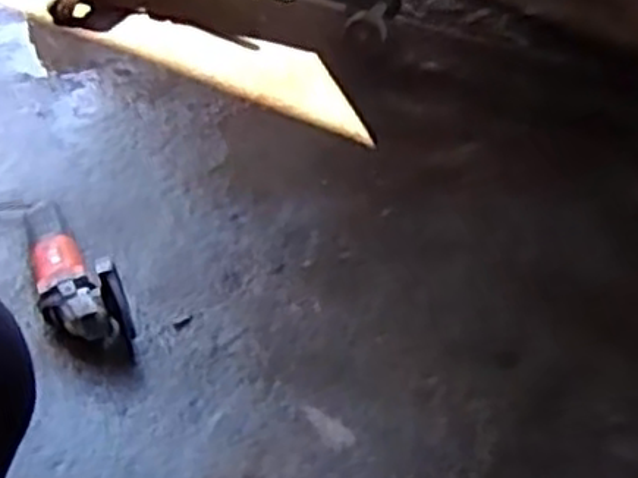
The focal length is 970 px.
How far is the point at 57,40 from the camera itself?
5.882 ft

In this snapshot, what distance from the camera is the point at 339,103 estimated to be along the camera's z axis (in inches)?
65.22

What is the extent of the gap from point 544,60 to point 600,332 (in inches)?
31.30

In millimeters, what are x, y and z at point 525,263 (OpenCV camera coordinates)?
(271, 32, 1337)

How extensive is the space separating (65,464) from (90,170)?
552 millimetres

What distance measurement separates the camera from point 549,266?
134.2 centimetres

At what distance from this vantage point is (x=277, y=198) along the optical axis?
1.430 m

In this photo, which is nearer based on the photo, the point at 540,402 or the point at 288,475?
the point at 288,475

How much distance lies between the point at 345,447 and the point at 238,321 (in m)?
0.232

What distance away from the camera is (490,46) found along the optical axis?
1964 millimetres

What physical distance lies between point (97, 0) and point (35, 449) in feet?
3.715

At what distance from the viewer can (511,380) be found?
115.9 cm

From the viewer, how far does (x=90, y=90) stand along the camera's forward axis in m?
1.612

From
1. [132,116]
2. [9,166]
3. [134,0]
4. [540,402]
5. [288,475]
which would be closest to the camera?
[288,475]

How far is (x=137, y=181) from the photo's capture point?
1411 mm

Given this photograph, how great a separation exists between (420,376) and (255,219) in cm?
36.1

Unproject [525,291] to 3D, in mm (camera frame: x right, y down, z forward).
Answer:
(262, 67, 1290)

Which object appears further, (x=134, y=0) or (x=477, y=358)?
(x=134, y=0)

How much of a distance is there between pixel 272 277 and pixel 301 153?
317mm

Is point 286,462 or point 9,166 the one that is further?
point 9,166

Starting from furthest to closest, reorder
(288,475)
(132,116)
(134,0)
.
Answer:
(134,0) > (132,116) > (288,475)

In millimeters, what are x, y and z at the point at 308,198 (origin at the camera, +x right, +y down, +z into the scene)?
(-16, -59, 1437)

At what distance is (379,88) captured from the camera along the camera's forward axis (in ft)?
5.658
